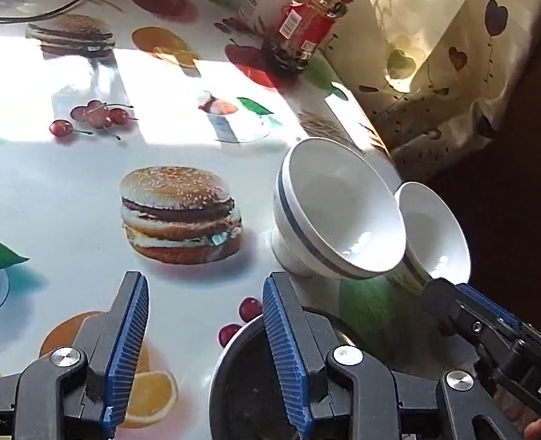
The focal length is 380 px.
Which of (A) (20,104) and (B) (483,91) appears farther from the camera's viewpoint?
(B) (483,91)

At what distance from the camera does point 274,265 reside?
295 mm

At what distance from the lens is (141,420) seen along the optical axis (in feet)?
0.62

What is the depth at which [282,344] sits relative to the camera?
9.3 cm

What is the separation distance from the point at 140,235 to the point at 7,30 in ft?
0.80

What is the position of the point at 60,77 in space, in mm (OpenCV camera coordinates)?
(-174, -120, 272)

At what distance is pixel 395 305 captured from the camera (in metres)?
0.35

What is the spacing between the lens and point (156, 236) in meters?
0.25

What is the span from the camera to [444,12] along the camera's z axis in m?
0.49

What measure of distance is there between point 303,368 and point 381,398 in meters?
0.02

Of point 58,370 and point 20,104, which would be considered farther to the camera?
point 20,104

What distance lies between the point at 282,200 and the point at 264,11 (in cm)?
33.3

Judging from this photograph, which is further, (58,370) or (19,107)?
(19,107)

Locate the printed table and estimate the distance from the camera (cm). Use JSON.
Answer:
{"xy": [54, 167], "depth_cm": 23.3}

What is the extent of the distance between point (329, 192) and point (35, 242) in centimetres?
21.4

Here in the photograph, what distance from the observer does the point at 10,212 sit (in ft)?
0.66

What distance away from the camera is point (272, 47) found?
1.433ft

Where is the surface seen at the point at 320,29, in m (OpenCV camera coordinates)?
(0.065, -0.217, 0.406)
